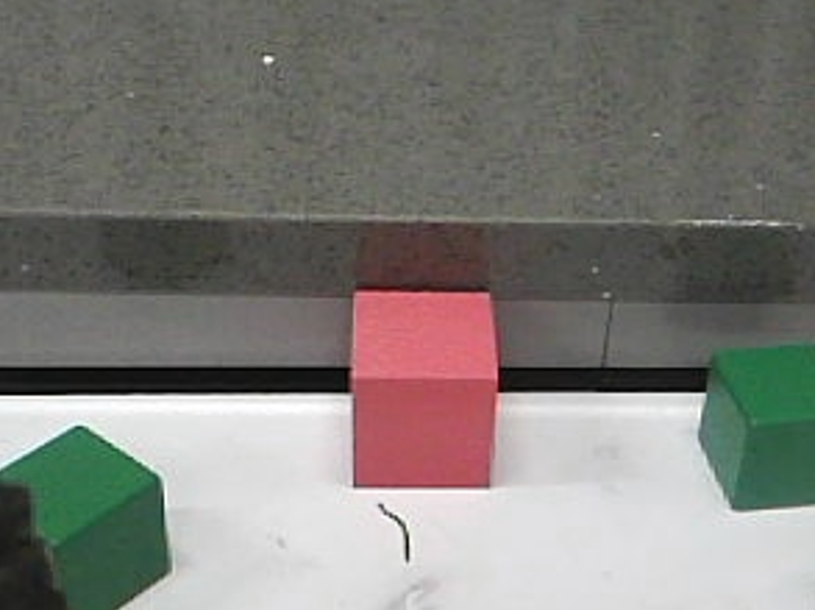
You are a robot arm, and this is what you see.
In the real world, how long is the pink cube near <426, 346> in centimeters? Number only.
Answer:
8.1
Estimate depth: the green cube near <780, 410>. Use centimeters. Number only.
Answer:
55.3
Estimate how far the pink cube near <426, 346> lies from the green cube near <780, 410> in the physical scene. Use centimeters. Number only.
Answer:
14.6
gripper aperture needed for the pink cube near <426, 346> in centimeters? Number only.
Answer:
5.8
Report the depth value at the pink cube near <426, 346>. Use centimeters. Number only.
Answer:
55.9
